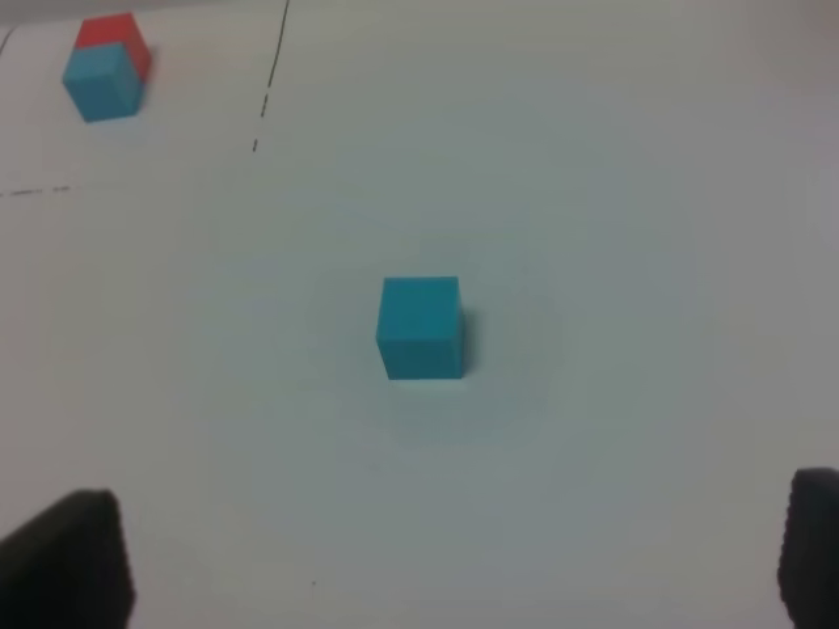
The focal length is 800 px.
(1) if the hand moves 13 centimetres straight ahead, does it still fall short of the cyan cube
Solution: Yes.
